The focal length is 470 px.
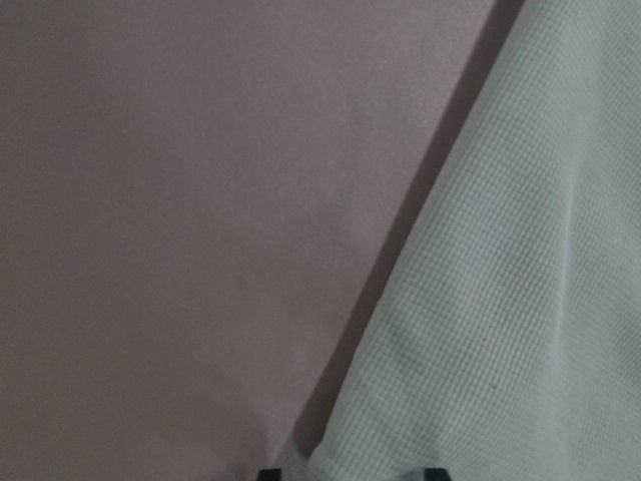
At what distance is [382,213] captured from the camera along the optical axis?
0.163m

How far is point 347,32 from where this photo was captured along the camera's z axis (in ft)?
0.506

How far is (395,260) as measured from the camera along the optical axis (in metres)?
0.166

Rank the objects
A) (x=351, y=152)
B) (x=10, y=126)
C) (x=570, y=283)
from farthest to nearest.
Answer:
(x=570, y=283) → (x=351, y=152) → (x=10, y=126)

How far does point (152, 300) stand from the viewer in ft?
0.470

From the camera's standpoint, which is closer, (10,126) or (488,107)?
(10,126)

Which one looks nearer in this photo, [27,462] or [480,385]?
[27,462]

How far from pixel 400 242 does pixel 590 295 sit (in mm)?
82

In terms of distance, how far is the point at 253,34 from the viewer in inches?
5.74

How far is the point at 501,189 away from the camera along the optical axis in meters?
0.164

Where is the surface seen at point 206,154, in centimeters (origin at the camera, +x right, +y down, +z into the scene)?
(-3.5, -2.7, 14.4)

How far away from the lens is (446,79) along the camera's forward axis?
16.6 cm

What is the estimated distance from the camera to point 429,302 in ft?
0.519

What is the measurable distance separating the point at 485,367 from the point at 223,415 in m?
0.089

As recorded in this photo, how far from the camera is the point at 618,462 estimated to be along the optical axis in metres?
0.193

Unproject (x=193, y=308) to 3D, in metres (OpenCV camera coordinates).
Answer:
(-0.040, 0.020, 0.147)

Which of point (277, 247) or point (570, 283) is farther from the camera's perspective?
point (570, 283)

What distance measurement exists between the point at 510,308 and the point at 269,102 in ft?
0.354

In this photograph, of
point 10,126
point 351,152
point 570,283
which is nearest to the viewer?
point 10,126

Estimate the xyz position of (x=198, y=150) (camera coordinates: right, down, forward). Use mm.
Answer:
(-38, -28, 144)

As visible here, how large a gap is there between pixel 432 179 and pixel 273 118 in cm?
6.1

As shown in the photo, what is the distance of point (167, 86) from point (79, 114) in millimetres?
26
